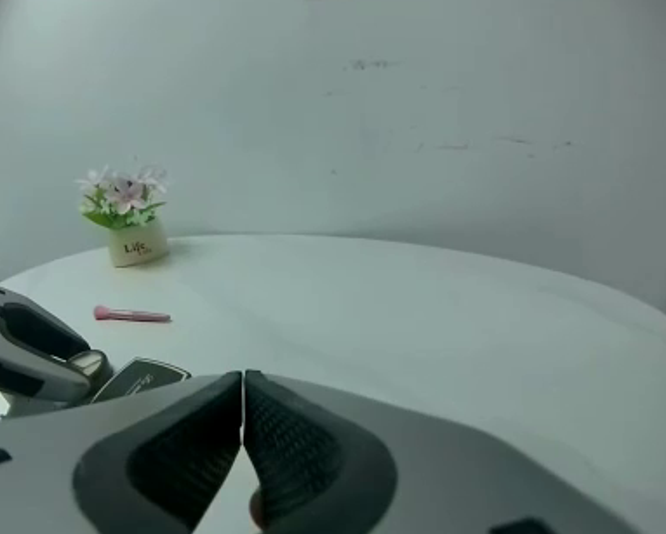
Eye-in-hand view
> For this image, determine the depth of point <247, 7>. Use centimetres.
35.7 cm
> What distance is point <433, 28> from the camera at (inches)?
14.2 in
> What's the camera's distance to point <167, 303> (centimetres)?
29.7 cm
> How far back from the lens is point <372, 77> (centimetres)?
40.8 cm
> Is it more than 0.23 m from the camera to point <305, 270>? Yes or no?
yes
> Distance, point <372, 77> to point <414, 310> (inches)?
15.1 in
